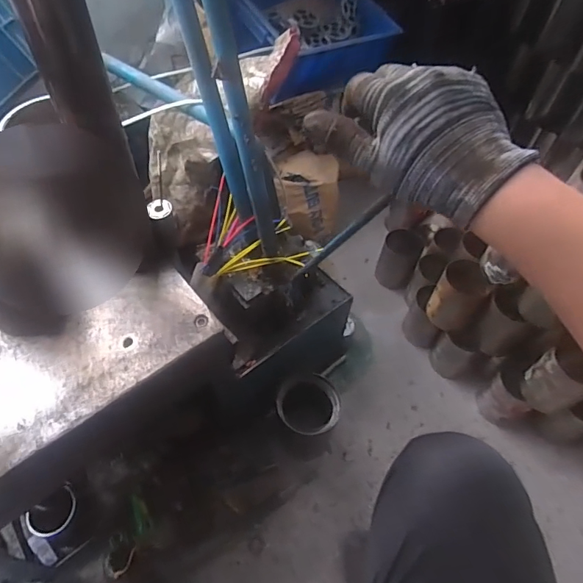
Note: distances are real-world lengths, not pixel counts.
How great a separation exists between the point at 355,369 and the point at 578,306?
2.421ft

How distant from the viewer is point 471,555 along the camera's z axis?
0.508m

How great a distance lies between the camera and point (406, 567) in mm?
516

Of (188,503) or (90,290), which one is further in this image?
(188,503)

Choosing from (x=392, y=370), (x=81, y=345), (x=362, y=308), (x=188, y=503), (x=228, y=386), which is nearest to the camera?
(x=81, y=345)

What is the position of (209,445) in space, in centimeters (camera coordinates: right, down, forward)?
(-17.1, 31.0, 91.4)

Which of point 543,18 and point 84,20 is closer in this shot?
point 84,20

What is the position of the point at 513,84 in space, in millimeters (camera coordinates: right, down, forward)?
(625, -598, 1420)

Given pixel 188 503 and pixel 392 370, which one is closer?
pixel 188 503

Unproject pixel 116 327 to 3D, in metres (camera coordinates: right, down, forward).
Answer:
(-0.246, 0.051, 0.616)

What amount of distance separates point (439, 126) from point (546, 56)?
126.8cm

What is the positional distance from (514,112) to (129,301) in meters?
1.335

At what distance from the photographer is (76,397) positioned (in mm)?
559

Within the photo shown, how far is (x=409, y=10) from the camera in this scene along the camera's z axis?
1.263 metres

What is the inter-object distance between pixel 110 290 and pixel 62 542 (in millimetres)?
519

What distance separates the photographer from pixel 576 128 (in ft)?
4.423

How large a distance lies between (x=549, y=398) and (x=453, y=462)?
43.4 cm

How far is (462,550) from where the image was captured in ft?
1.676

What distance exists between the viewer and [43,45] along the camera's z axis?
0.400 metres

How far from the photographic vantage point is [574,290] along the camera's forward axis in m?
0.340

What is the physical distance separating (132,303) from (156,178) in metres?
0.283

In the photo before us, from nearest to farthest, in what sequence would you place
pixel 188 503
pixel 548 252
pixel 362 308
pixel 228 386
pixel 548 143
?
pixel 548 252, pixel 228 386, pixel 188 503, pixel 362 308, pixel 548 143

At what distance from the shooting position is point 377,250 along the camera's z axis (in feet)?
4.201
